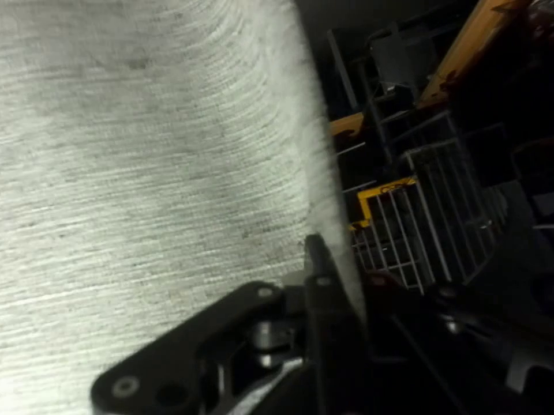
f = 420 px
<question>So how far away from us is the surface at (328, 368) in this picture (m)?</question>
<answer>Around 0.085 m.</answer>
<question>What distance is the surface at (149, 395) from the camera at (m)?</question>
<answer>Around 0.083 m.</answer>
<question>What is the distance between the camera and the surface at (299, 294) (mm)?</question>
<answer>Around 129 mm.</answer>
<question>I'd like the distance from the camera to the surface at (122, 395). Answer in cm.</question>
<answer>Around 8.2 cm.</answer>
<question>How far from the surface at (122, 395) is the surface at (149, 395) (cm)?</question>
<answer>Around 0.5 cm.</answer>
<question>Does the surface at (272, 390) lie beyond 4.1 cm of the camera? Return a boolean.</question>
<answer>True</answer>
